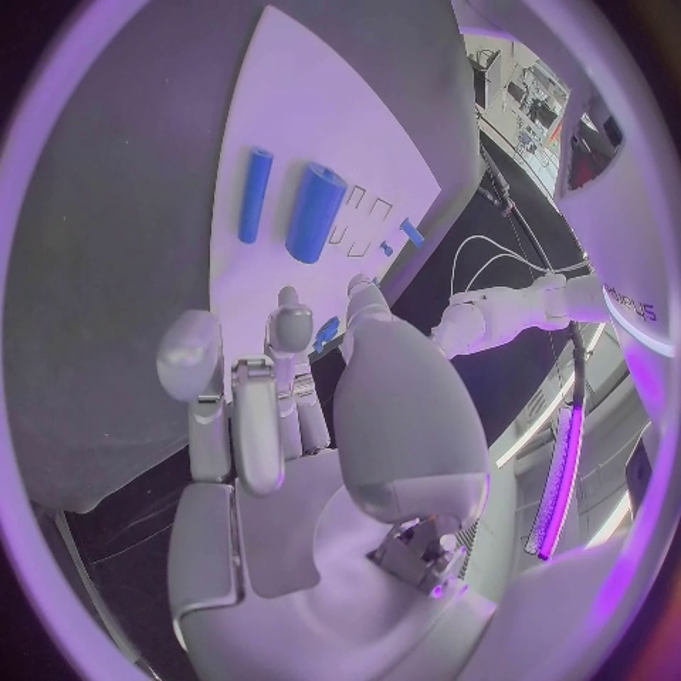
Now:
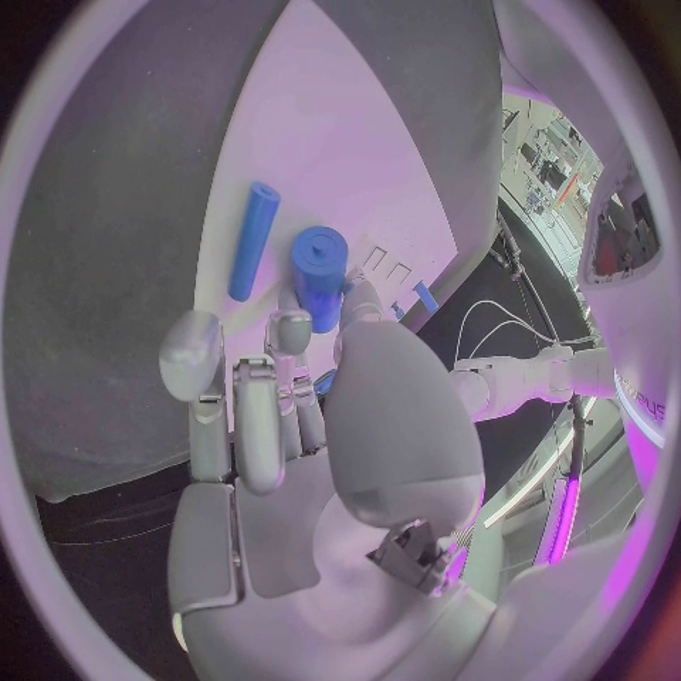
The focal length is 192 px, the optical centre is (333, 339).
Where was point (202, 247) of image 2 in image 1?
[215, 205]
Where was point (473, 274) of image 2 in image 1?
[463, 213]
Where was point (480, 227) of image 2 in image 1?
[462, 164]
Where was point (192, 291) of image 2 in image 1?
[207, 245]
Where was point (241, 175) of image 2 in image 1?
[242, 144]
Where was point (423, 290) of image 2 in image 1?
[410, 228]
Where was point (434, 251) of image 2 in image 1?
[416, 189]
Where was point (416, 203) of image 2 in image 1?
[389, 145]
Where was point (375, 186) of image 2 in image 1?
[349, 136]
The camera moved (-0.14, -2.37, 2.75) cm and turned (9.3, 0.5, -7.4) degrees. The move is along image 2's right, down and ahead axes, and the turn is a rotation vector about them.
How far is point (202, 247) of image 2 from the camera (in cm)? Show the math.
Same point in image 1: (215, 205)
Lens distortion: too large to triangulate
Estimated depth ≈ 7.8 cm
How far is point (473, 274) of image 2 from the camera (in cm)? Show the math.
Same point in image 1: (463, 213)
Lens distortion: too large to triangulate
Estimated depth ≈ 62.5 cm
